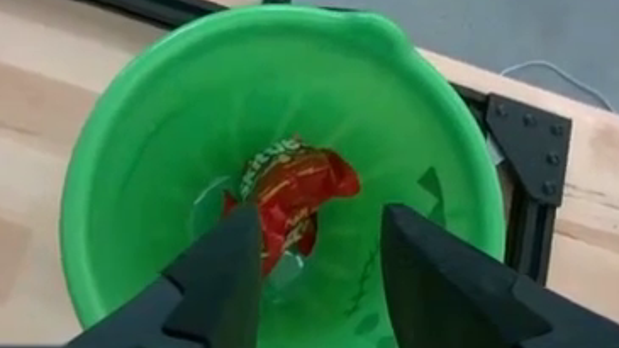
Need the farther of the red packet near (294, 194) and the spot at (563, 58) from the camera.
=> the spot at (563, 58)
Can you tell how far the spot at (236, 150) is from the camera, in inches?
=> approximately 12.4 inches
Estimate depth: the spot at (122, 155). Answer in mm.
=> approximately 215 millimeters
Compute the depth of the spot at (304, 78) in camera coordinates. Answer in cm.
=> approximately 25.8 centimeters
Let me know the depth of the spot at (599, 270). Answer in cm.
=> approximately 38.3 centimeters
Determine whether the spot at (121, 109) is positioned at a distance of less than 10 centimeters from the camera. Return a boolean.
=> false
